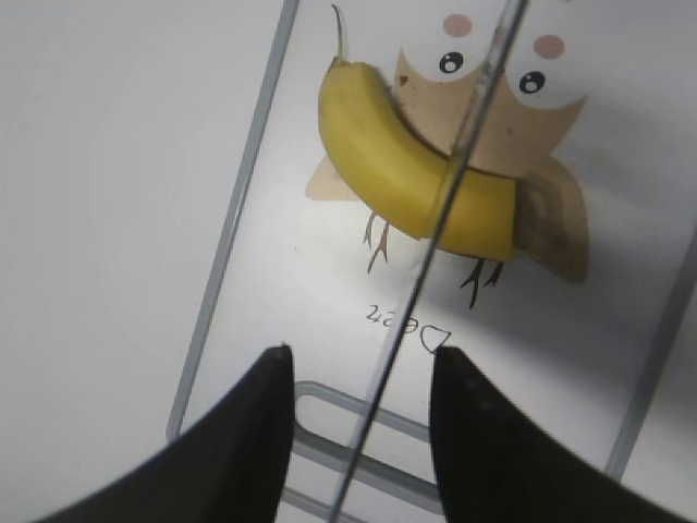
Of pixel (102, 26) and pixel (477, 413), which has the smaller depth? Tell me briefly.
It looks like pixel (477, 413) is nearer.

How far away does pixel (341, 286) sit from the point where this was shot? Tell me briefly.
Its depth is about 26.7 centimeters.

Estimate the camera's range to pixel (332, 336). Tell me briefly.
About 26.9 centimeters.

Need to know the nearer one: pixel (533, 36) or pixel (80, 247). Tell me briefly.
Going with pixel (533, 36).

